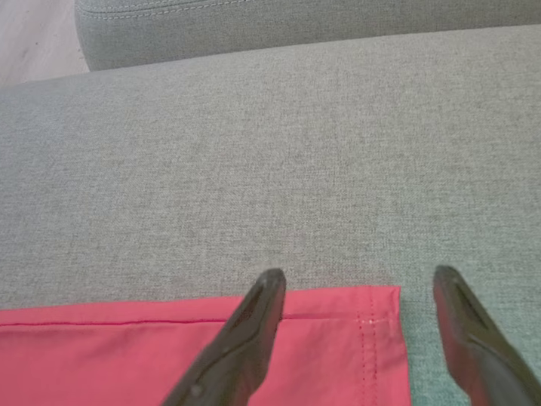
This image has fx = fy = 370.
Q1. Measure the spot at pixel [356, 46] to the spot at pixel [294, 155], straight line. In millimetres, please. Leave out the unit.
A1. 102

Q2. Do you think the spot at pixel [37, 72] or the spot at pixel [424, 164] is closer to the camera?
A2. spot at pixel [424, 164]

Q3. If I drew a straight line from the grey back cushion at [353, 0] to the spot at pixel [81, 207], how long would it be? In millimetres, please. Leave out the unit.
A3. 272

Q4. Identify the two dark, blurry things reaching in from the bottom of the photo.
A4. They are the fingers of the gripper.

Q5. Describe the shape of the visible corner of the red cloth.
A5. The visible corner is roughly a right angle.

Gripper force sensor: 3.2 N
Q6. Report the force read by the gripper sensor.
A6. The gripper force sensor reads 3.2 N.

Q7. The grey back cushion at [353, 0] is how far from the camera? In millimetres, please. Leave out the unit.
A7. 333

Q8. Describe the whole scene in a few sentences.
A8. A red cloth with stitched hems lies on a grey fabric surface that looks like upholstered seating. Another grey padded piece with a stitched seam is at the top, and two dark gripper fingers reach in from the bottom.

